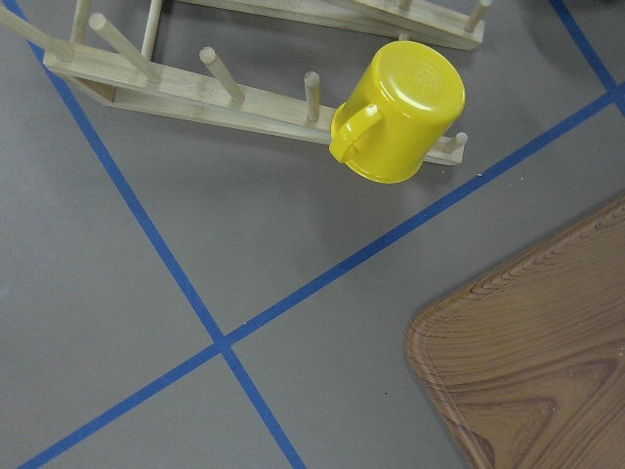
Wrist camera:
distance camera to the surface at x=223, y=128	39.4 centimetres
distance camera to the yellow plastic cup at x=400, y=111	27.4 centimetres
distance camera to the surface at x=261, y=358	39.0 centimetres
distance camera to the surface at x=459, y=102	28.7 centimetres
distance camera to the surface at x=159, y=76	31.1 centimetres
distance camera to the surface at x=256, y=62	39.3 centimetres
